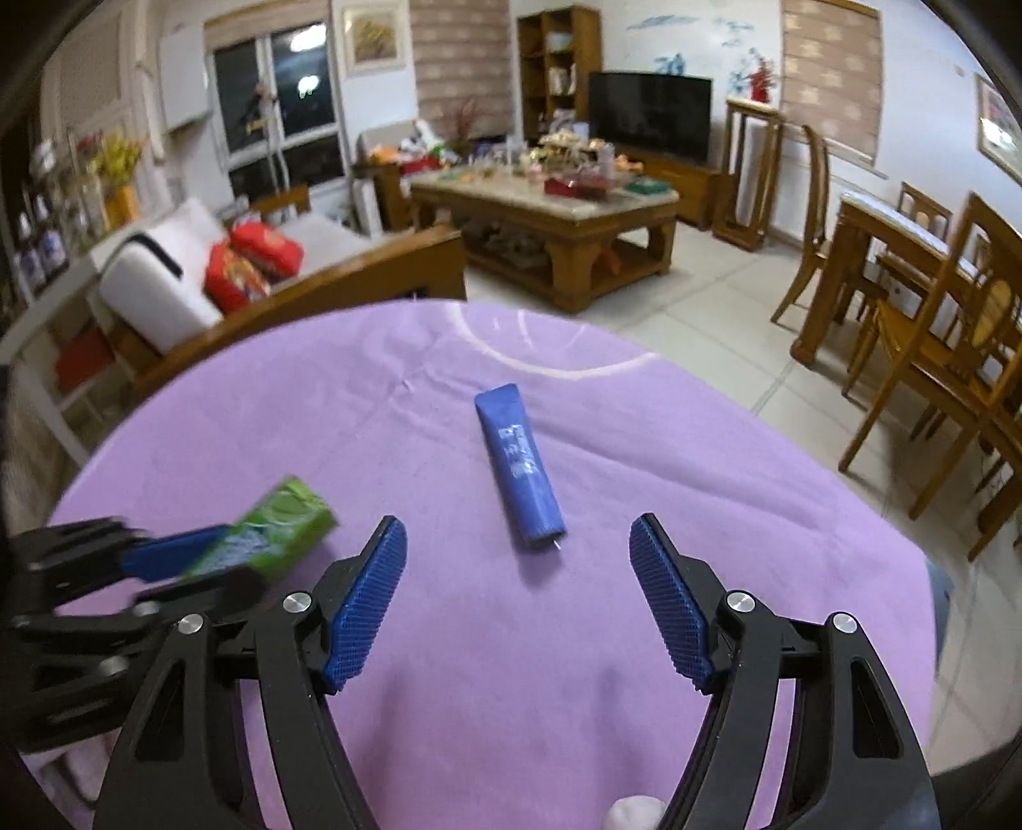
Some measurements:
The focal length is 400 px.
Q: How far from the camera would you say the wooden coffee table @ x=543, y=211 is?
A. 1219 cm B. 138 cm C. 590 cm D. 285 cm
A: B.
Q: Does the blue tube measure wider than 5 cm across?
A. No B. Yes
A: A.
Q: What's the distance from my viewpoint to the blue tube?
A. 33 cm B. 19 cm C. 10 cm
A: B.
